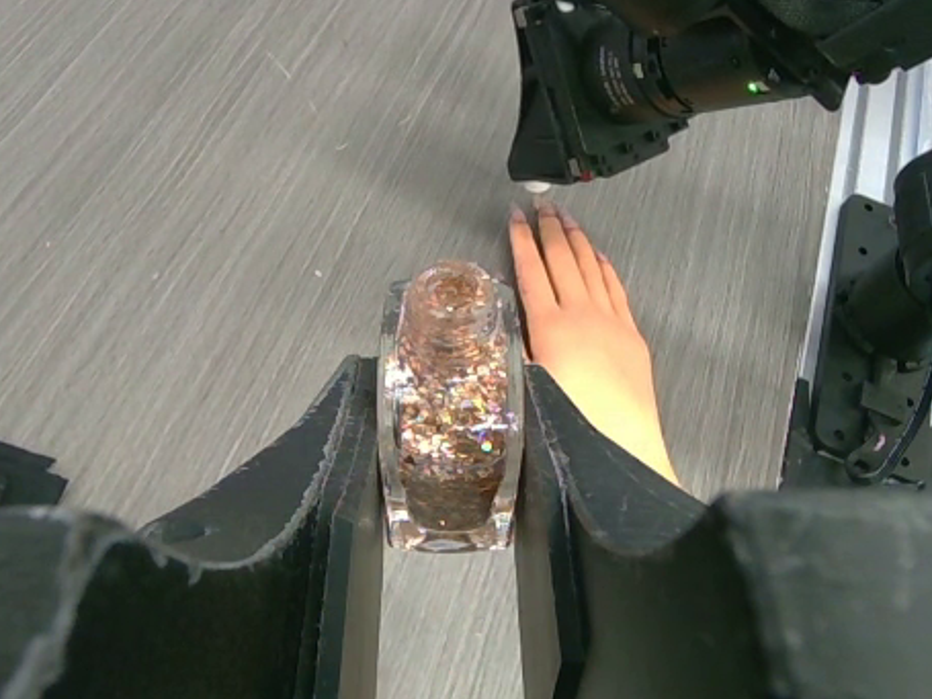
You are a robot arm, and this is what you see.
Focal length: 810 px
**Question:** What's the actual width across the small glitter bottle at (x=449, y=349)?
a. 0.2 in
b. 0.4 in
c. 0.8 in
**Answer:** c

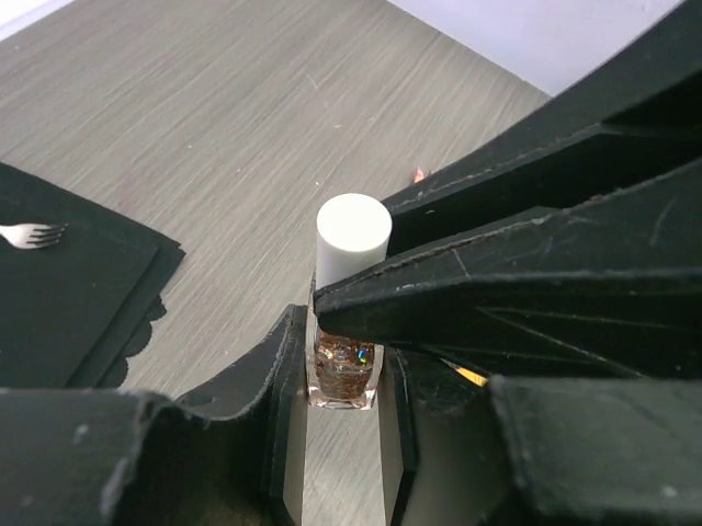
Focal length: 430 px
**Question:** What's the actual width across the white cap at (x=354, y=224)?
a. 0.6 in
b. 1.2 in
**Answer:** a

